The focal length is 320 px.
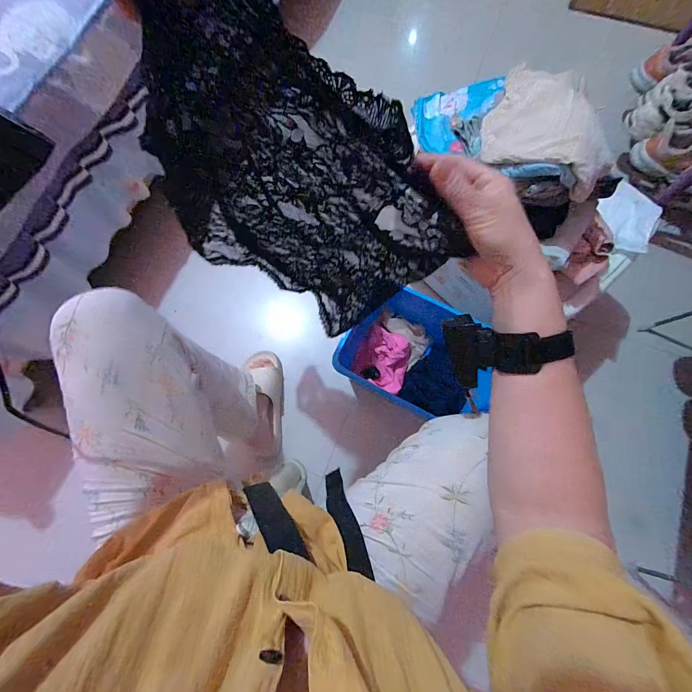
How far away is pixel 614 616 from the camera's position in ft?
0.61

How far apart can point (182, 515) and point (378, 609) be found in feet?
0.68

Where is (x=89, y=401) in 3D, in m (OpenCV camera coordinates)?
(-0.288, 0.062, 0.361)

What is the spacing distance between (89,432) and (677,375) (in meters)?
1.18

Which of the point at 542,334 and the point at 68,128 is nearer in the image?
the point at 542,334

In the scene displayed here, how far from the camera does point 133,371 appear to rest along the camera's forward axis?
37.9 centimetres

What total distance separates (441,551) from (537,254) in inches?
11.82

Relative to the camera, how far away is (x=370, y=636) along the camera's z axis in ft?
0.74

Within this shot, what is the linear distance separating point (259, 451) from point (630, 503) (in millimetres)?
1025

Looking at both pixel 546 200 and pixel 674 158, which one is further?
pixel 674 158

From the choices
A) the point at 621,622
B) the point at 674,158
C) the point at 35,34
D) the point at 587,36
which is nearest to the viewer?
the point at 621,622

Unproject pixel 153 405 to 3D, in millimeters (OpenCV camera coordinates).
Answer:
(-233, 71, 389)

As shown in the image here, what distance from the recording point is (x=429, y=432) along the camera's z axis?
396mm

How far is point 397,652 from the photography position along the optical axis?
0.22 meters

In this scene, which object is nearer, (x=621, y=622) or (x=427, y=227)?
(x=621, y=622)

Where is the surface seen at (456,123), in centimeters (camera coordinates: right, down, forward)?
(17.9, -36.2, 52.5)

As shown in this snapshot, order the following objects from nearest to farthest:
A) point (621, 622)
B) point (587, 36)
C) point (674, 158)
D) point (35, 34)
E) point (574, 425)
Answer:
point (621, 622), point (574, 425), point (35, 34), point (674, 158), point (587, 36)

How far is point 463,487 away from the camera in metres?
0.33

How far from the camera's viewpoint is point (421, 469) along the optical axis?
36.9cm

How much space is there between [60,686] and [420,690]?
0.20 m

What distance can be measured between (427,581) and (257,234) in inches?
17.18

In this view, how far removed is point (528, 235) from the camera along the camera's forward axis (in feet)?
0.90

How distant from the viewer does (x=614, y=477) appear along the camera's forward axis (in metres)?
0.96
